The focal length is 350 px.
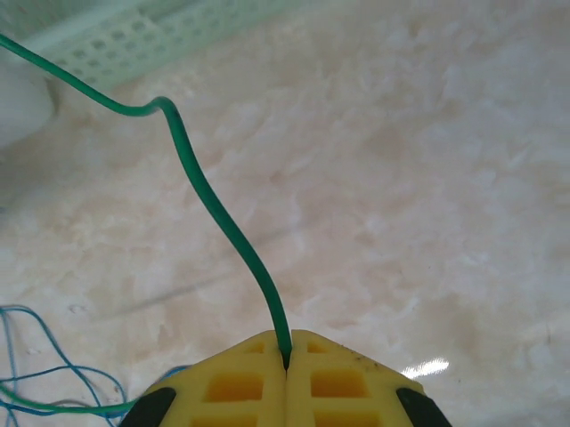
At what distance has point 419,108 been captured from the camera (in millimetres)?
252

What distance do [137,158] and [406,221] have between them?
0.212 metres

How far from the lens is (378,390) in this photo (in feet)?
0.205

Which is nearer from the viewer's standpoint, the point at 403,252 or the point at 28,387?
the point at 403,252

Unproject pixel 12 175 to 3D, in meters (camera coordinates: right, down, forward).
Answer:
(-0.231, -0.035, 0.293)

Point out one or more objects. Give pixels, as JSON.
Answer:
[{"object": "thin green cable", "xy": [223, 223]}]

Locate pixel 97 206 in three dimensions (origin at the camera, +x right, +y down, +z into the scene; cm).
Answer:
(-15.1, -0.8, 28.1)

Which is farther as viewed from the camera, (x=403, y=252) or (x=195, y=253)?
(x=195, y=253)

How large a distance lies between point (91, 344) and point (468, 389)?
0.281 meters

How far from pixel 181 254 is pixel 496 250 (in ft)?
0.746

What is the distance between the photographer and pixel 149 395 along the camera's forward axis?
0.062 meters

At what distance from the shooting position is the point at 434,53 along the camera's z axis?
253 mm

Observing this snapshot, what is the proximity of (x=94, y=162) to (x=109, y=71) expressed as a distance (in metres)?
0.073

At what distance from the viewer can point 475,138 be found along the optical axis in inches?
9.68

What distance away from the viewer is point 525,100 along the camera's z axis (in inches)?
9.56

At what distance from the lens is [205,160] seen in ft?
0.890

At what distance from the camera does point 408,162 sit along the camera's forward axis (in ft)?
0.823
